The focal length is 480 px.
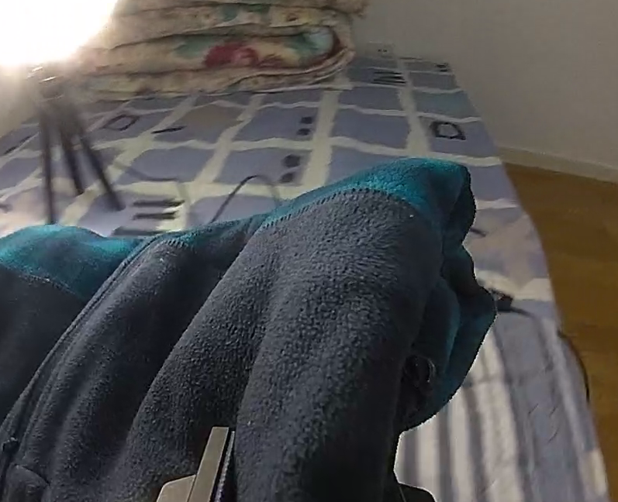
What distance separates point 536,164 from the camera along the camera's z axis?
1.507 meters

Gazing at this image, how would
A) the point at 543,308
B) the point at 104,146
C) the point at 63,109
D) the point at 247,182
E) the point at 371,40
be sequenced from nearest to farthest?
the point at 543,308 < the point at 63,109 < the point at 247,182 < the point at 104,146 < the point at 371,40

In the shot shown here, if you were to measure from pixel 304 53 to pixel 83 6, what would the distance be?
57.6cm

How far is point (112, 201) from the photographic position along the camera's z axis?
0.567m

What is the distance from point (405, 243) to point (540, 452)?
25.1 centimetres

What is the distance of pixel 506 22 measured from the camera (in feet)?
4.205

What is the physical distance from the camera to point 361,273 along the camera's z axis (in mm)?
99

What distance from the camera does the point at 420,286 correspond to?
100 millimetres

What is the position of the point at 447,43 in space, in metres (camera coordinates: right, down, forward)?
(0.429, -0.654, 1.349)

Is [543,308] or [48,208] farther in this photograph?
[48,208]

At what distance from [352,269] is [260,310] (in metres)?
0.030

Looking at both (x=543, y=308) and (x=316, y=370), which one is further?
(x=543, y=308)

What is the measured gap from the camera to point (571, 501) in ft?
0.781

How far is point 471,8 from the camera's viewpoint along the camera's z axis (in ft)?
4.177

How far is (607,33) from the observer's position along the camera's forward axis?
1220mm

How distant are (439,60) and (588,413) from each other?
1.262 meters

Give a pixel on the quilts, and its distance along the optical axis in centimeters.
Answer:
(241, 13), 86.8 centimeters

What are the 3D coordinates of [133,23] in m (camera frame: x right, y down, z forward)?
(-0.368, -0.505, 0.906)
